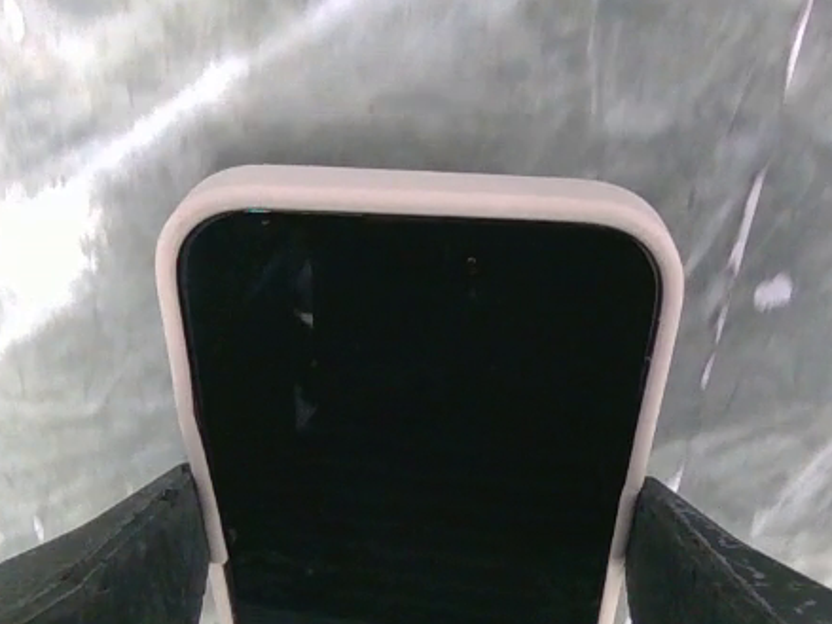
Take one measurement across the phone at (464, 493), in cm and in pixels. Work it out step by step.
Real span ≈ 7.2 cm
Opposite edges: (197, 482), (631, 500)
Apparent span = √((631 − 197)² + (500 − 482)²) = 434 px
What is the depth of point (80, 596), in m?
0.092
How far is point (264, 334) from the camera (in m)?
0.121
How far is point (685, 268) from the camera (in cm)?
14.1
